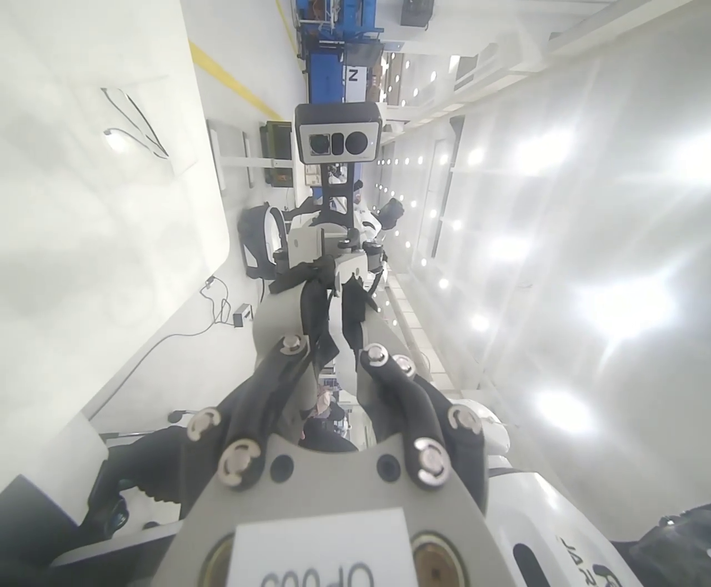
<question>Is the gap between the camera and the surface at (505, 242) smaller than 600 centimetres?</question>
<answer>yes</answer>
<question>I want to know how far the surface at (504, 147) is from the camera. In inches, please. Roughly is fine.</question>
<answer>approximately 193 inches</answer>
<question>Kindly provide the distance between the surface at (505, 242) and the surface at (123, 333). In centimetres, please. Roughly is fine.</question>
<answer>approximately 590 centimetres</answer>
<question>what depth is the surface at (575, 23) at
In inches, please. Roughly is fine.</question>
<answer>approximately 157 inches</answer>
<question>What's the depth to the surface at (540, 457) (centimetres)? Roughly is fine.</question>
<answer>approximately 441 centimetres</answer>
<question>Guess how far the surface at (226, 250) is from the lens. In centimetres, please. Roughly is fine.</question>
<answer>approximately 54 centimetres</answer>
